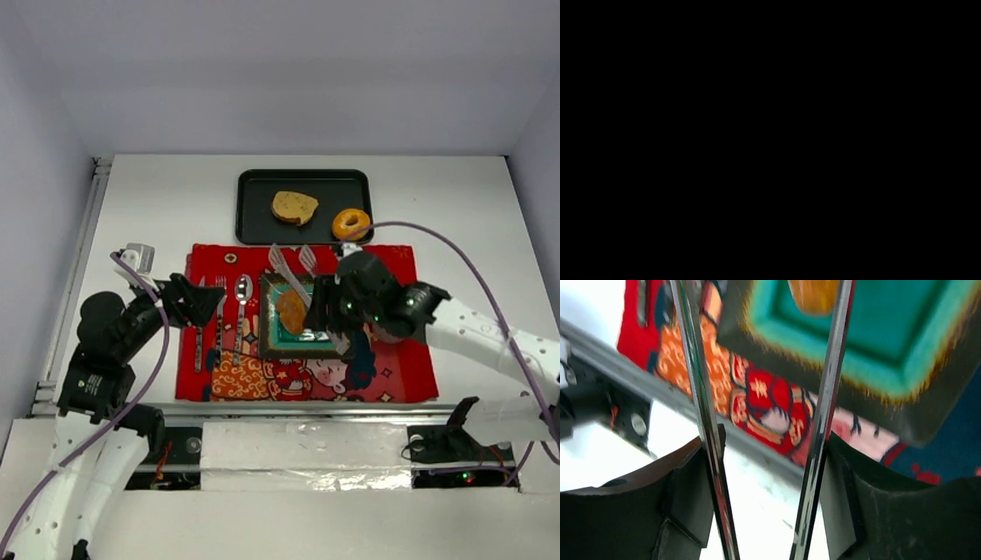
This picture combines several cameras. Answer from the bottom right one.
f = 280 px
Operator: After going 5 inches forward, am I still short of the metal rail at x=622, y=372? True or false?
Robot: true
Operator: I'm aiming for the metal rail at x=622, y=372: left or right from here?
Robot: left
